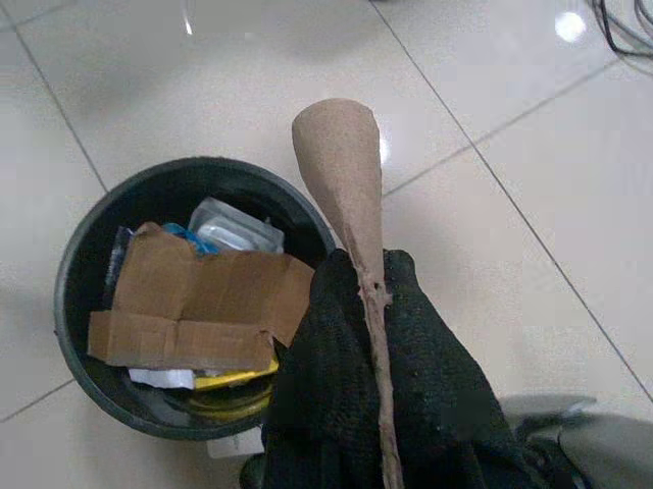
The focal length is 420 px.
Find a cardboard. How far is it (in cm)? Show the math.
Position in the image: (189, 311)
Edges: (186, 368), (211, 255)
Span in pixels = sqrt((211 - 186)**2 + (368 - 255)**2) = 116 px
Real span ~ 11.1 cm
Depth = focal length * real span / span in pixels = 420 * 11.1 / 116 = 40.2 cm
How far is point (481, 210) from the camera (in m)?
0.666
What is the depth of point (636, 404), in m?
0.615
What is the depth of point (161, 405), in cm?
39.1
